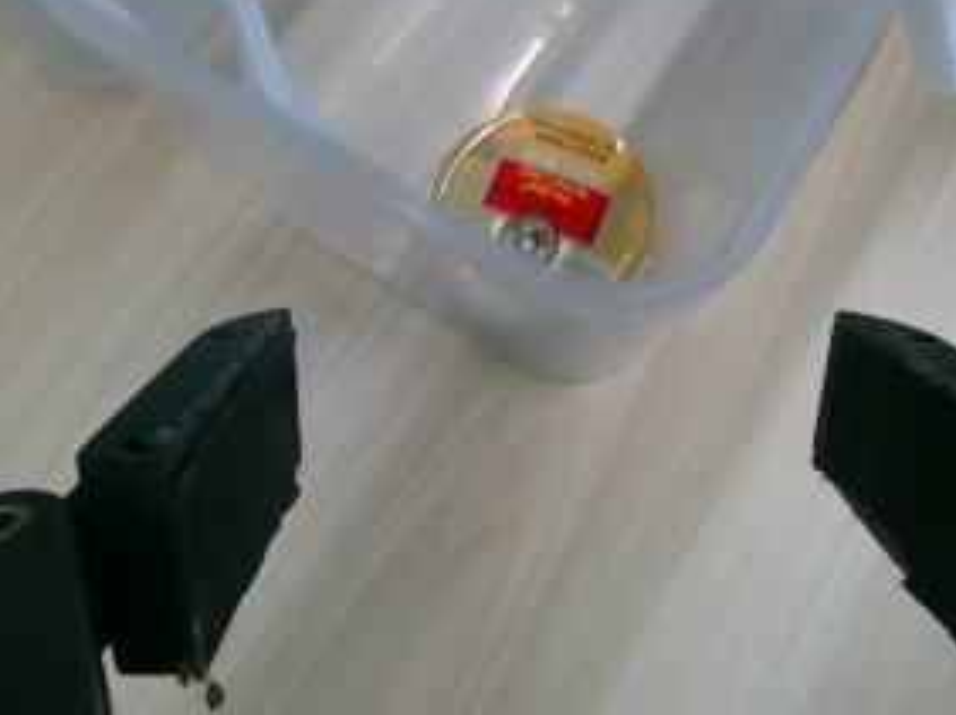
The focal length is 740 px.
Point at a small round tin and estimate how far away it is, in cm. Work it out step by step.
Pixel: (540, 177)
Endpoints: (463, 140), (651, 234)
Span in the image = sqrt((651 - 463)**2 + (234 - 140)**2) = 210 px
Real span ~ 6.6 cm
Distance from the camera = focal length * real span / span in the image = 740 * 6.6 / 210 = 23.3 cm
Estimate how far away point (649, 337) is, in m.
0.23
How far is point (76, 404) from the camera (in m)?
0.23
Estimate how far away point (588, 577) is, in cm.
21.9
